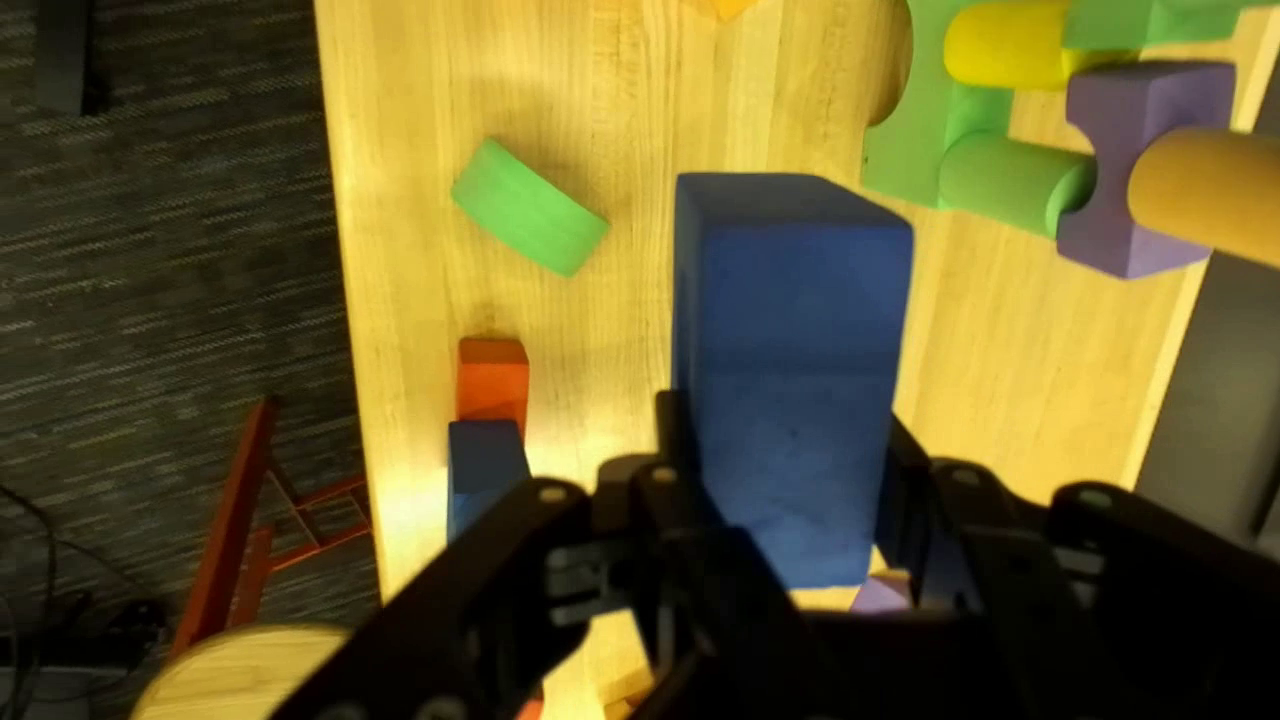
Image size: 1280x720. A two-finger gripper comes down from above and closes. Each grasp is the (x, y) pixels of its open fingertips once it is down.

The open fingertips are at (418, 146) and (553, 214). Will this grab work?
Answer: No

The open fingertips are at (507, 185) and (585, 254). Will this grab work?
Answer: No

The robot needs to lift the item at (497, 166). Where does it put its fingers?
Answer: [[499, 255], [561, 163]]

